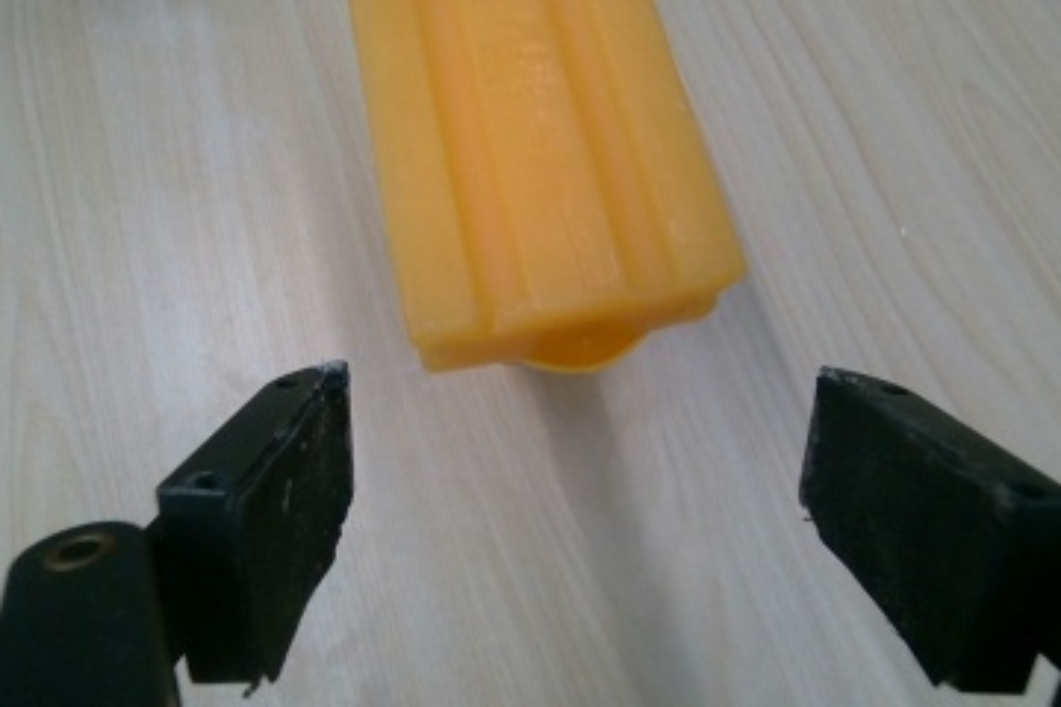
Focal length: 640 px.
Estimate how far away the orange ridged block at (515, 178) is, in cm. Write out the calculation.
Real size ≈ 6.9 cm
Edges: (385, 200), (702, 147)
Size in pixels = √((702 - 385)² + (200 - 147)²) = 321 px
Depth = focal length × real size / size in pixels = 640 × 6.9 / 321 = 13.8 cm
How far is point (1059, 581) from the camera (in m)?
0.064
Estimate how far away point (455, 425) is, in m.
0.209
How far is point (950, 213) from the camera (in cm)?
23.0
